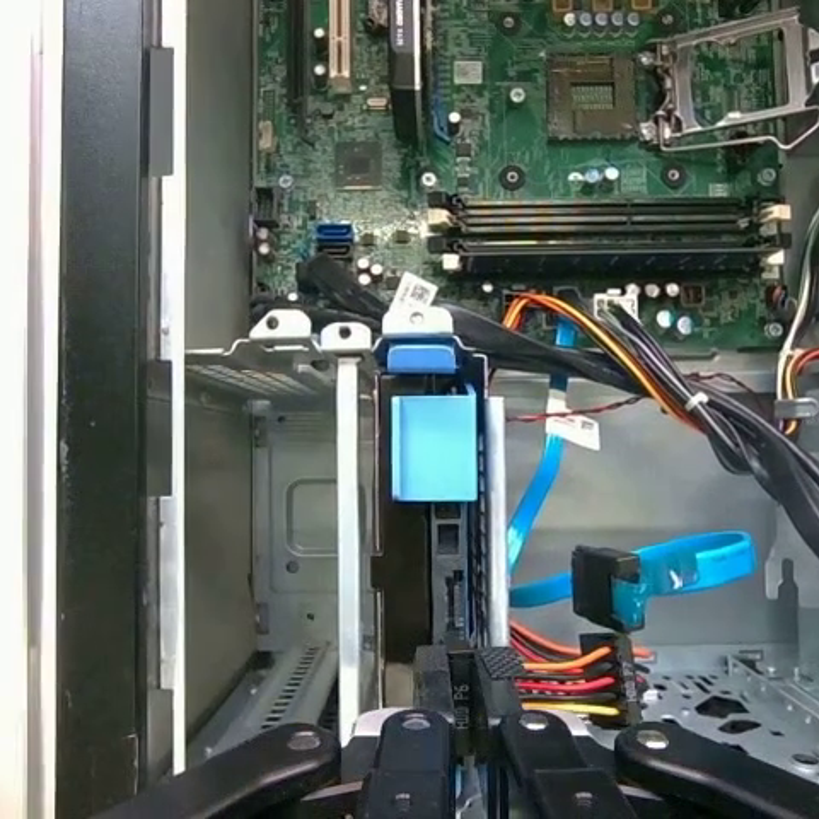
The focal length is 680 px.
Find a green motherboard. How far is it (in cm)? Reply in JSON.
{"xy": [546, 92], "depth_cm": 31.5}
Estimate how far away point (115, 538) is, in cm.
15.1
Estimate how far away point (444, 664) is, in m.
0.15
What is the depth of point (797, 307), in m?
0.30
